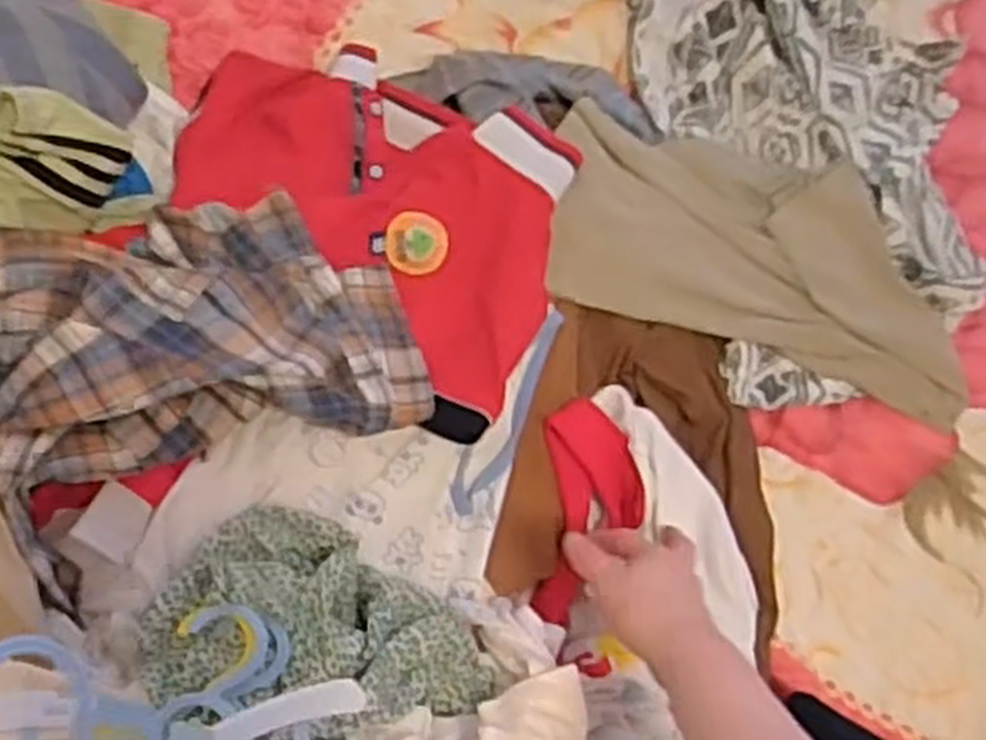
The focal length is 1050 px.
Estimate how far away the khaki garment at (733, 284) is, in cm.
87.4
